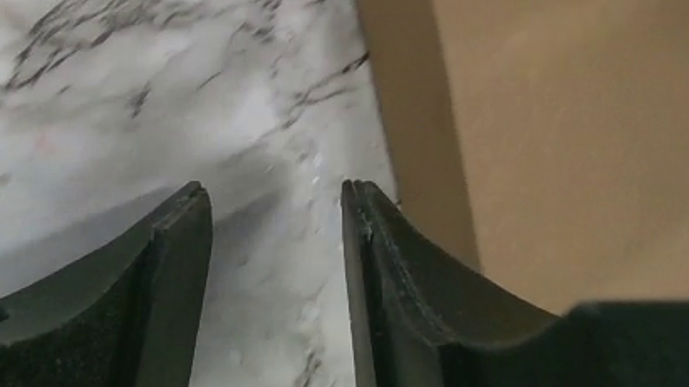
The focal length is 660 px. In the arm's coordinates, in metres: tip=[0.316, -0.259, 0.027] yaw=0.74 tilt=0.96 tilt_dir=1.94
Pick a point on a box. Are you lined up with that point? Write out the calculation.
Box: pixel (575, 76)
Spot straight below the gripper: (251, 189)
Offset right in the image: about 0.072 m
Offset up in the image: about 0.028 m
Image right, in the arm's axes = (cos(yaw), sin(yaw)) = (cos(0.74), sin(0.74)) = (0.738, 0.674)
Image up, in the arm's axes = (-sin(yaw), cos(yaw)) = (-0.674, 0.738)
Move = offset right * image right + offset up * image up = 0.072 * (0.738, 0.674) + 0.028 * (-0.674, 0.738) = (0.034, 0.069) m
Goal = tip + move = (0.316, -0.259) + (0.034, 0.069) = (0.350, -0.190) m
Length of the move = sqrt(0.034^2 + 0.069^2) = 0.077 m
Lined up (within 0.02 m)? 0.077 >= 0.02, so no
